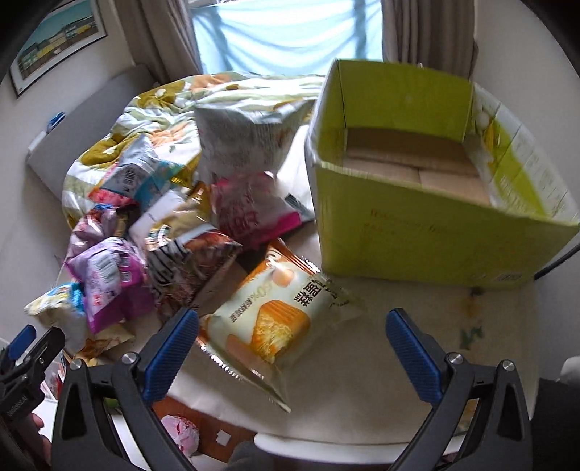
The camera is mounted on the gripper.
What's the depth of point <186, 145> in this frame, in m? About 0.385 metres from the camera.
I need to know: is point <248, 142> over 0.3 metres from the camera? nope
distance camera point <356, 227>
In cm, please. 12.7 centimetres, roughly.
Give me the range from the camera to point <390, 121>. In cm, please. Looks like 30.1 centimetres.
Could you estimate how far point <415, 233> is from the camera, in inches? I'd say 4.5 inches.
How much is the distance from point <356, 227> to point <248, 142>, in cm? Around 12.7 centimetres.
